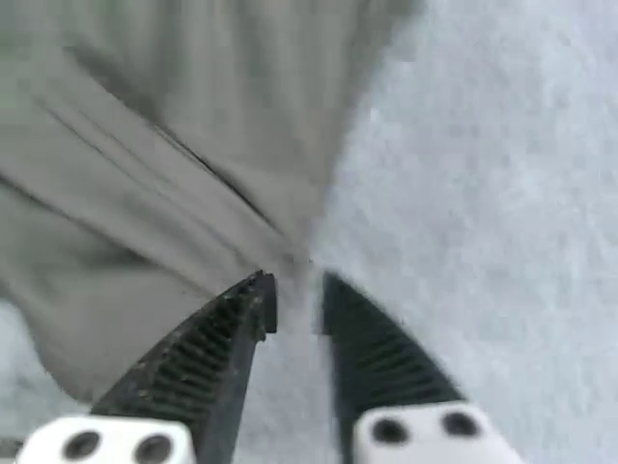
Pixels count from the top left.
The vector from the olive cloth near (174,156) to point (71,290) has a length of 2.5 inches.
Of point (461,375) and the olive cloth near (174,156), the one sitting further away is point (461,375).
The distance between the lens and point (138,419) is 3.1 inches.
From the lens, point (340,251) is about 8.0 inches away.
Point (483,285) has a depth from the camera of 9.2 inches.
